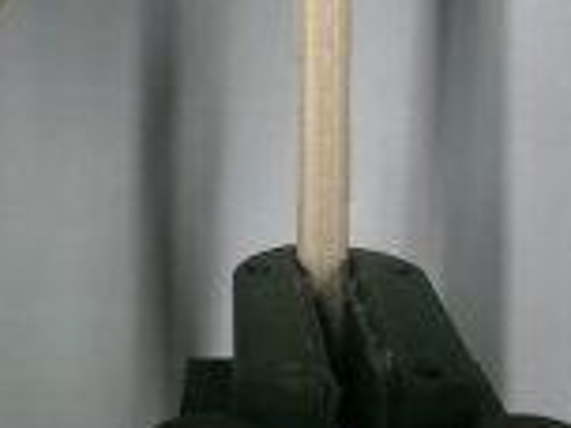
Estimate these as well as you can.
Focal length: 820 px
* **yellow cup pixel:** Not in view
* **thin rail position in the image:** (321, 43)
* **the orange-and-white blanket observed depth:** No orange-and-white blanket visible
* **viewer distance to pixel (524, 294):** 16.1 centimetres
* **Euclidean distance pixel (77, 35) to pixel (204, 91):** 2.8 centimetres
